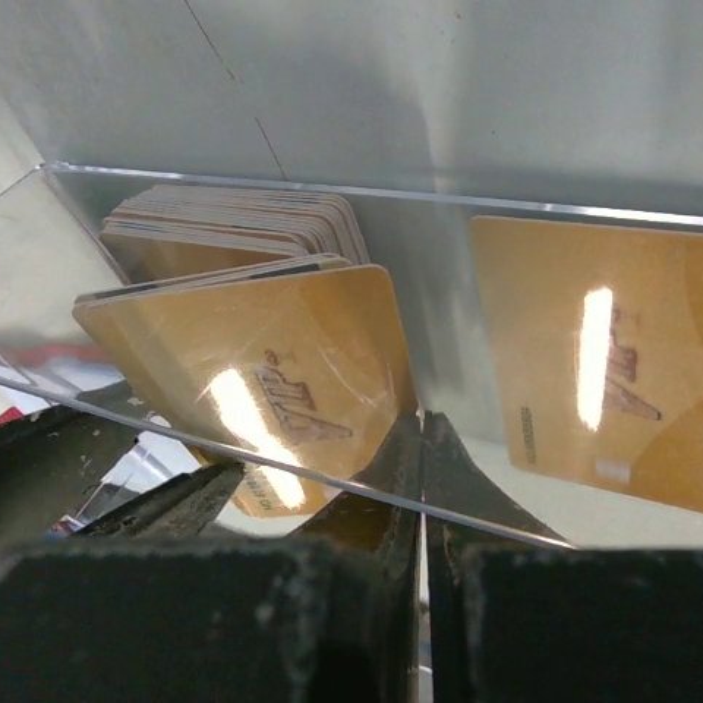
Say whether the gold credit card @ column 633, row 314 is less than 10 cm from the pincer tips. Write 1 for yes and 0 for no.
1

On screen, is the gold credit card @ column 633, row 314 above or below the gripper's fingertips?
above

